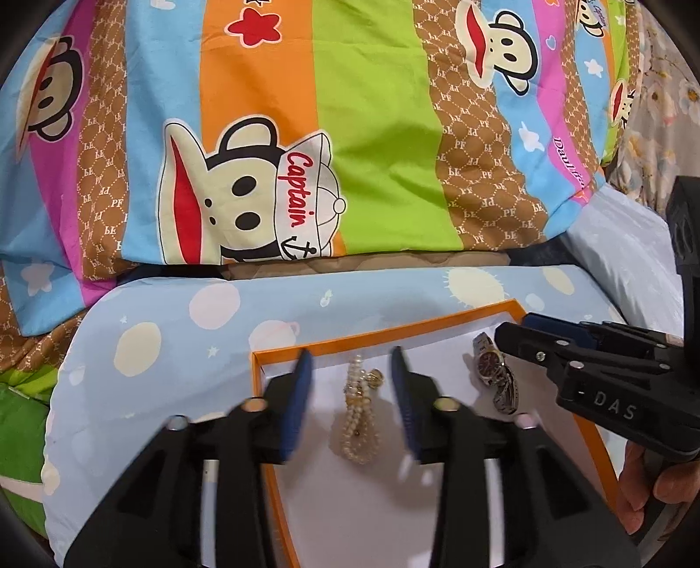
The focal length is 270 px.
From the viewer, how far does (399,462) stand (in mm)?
132

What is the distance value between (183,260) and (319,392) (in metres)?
0.21

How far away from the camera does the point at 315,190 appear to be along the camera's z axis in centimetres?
29.0

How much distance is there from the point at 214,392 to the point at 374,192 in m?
0.26

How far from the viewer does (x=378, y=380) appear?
16.9 cm

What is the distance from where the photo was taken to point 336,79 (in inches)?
9.59

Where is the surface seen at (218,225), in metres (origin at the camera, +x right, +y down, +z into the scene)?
(-0.133, -0.059, 0.247)

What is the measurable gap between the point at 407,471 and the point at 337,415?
2.20 inches

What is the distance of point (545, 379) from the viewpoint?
167mm

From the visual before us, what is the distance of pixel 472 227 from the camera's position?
1.074 feet

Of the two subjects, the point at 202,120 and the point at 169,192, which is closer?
the point at 202,120

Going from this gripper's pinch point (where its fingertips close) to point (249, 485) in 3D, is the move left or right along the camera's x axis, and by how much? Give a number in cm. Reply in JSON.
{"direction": "left", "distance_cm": 2.4}

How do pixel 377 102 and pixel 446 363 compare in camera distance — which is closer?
pixel 446 363

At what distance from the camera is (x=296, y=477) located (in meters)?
0.12

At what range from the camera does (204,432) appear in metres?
0.07

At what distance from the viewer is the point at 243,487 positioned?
4.6 cm

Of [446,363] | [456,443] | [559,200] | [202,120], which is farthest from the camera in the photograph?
[559,200]

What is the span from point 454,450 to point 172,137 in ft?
1.02

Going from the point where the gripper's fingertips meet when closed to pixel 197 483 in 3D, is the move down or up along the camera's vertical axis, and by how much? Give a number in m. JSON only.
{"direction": "down", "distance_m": 0.025}

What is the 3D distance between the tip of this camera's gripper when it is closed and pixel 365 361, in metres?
0.05

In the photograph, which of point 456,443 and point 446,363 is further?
point 446,363

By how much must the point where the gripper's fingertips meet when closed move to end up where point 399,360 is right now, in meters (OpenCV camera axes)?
(0.021, -0.003, -0.022)

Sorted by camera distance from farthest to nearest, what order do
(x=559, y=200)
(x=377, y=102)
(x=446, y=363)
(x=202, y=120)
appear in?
(x=559, y=200), (x=377, y=102), (x=202, y=120), (x=446, y=363)

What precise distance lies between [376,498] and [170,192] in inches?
12.77

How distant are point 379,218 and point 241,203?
15.5 centimetres

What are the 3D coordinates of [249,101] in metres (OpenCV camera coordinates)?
(-0.106, -0.193, 0.223)

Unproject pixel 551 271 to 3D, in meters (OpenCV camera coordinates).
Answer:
(0.258, -0.016, 0.274)
